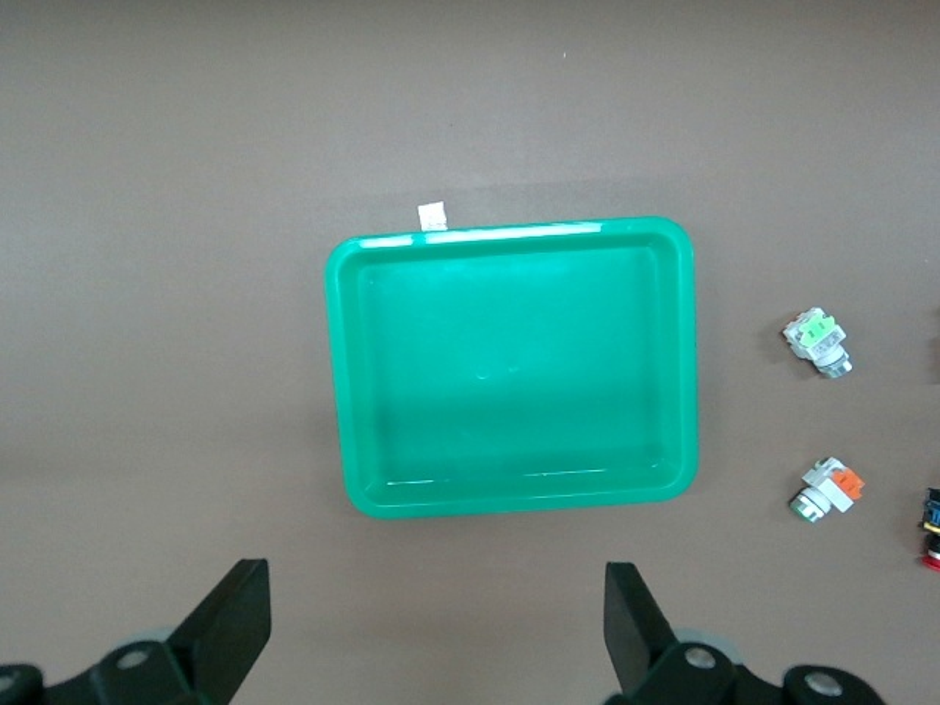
the green tray at (514, 363) width (mm):
329
